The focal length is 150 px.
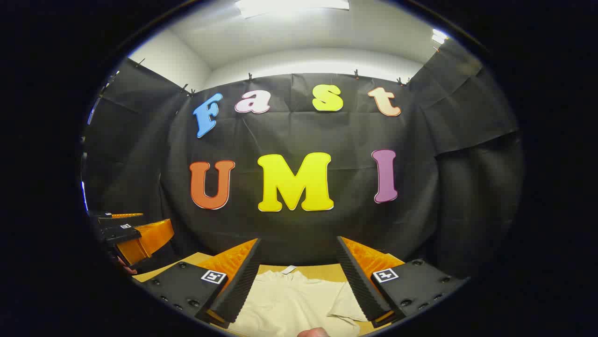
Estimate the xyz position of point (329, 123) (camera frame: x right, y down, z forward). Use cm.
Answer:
(16.0, -29.3, 75.2)

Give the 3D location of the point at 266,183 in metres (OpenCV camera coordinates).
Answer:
(-0.154, 0.062, 0.687)

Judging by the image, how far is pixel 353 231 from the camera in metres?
0.629

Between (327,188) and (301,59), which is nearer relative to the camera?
(327,188)

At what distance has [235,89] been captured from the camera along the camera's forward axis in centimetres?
80.4

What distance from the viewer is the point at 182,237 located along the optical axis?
627mm

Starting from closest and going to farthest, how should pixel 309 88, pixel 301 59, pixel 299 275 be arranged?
1. pixel 299 275
2. pixel 309 88
3. pixel 301 59

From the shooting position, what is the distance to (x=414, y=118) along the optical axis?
709mm

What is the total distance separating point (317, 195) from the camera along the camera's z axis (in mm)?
661

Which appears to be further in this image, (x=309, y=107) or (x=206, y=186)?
(x=309, y=107)

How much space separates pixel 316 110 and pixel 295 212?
0.627 meters

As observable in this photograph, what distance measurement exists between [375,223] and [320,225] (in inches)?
10.97

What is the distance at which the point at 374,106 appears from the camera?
2.523 ft

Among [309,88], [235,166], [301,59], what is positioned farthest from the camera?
[301,59]

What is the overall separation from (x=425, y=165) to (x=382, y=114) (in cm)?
43.8

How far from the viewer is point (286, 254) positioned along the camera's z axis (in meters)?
0.620

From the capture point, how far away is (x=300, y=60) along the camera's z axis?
113.2 cm

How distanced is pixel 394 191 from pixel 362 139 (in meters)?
0.349

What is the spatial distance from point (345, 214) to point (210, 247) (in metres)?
0.756

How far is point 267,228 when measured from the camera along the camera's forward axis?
64.9cm

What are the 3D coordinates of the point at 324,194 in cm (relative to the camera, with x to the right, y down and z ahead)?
(11.3, 11.4, 66.1)

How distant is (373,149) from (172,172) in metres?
1.183
